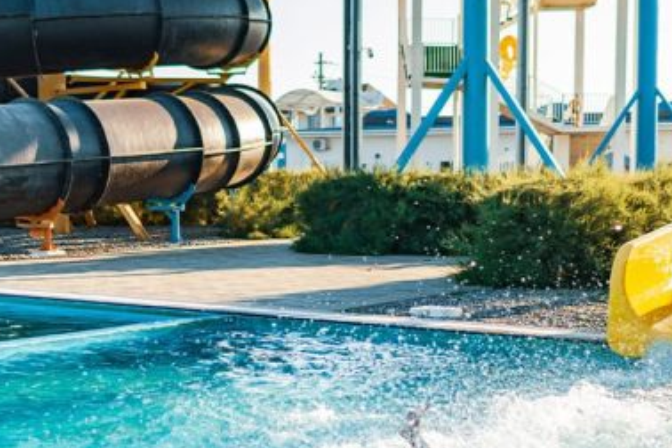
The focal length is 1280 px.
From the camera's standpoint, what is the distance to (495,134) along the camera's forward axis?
19068mm

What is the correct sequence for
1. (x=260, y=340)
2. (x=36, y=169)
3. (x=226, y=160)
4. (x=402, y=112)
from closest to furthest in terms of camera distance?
(x=260, y=340)
(x=36, y=169)
(x=226, y=160)
(x=402, y=112)

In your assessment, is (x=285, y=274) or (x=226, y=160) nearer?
(x=285, y=274)

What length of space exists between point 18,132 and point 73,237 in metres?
3.72

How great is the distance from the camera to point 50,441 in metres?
5.70

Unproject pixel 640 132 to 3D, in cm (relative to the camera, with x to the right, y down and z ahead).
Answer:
(381, -114, 1599)

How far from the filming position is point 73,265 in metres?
13.2

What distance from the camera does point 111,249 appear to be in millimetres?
15283

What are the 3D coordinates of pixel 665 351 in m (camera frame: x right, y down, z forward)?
(1.86, 0.72, 7.13)

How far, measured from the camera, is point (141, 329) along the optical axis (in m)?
8.85

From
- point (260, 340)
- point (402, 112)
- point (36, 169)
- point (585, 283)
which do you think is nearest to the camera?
point (260, 340)

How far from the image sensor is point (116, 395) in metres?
6.74

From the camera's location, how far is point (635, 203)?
35.8 feet

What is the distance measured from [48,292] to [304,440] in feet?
18.1

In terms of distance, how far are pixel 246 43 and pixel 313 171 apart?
1.87 metres

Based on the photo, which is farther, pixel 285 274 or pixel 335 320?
pixel 285 274

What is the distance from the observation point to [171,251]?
15011 mm

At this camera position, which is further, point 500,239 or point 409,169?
point 409,169

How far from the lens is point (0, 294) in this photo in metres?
10.6

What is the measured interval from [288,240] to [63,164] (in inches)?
147

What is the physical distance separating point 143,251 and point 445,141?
2515cm

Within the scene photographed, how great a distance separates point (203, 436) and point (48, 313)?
14.8 ft

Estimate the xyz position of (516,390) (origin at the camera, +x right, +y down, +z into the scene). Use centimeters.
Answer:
(93, 86, 654)
